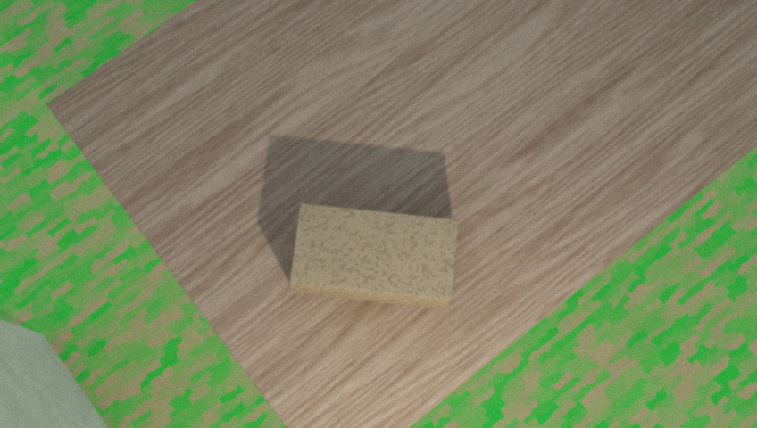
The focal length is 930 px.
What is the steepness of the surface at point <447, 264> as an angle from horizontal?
About 0°
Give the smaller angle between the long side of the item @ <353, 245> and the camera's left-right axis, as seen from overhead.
About 6°
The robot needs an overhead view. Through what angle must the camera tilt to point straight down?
About 15°
